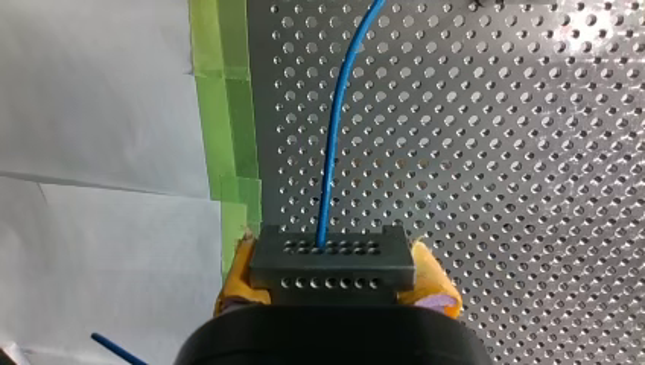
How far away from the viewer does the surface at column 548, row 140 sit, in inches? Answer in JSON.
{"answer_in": 15.6}
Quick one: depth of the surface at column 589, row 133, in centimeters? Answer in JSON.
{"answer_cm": 39.0}
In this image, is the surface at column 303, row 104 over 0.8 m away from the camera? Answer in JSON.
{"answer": false}
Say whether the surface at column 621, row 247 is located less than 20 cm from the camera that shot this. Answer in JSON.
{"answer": false}
